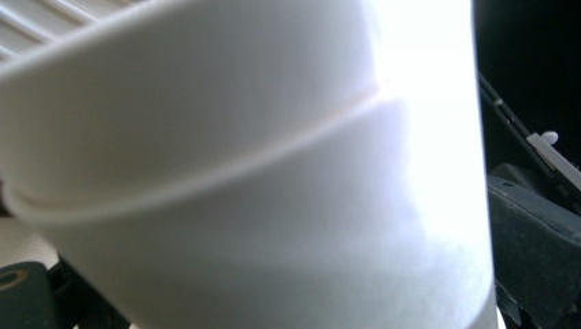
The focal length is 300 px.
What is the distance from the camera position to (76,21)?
8.2 cm

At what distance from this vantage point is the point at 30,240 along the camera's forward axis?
138 mm

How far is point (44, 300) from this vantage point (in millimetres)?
55

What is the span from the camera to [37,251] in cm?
13.8

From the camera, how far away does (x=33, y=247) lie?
138mm

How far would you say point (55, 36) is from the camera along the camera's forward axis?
0.269 feet

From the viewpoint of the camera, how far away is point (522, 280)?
6.7cm

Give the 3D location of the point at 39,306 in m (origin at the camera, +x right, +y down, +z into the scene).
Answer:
(-0.046, 0.026, 0.054)

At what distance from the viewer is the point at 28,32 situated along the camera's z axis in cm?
8.9
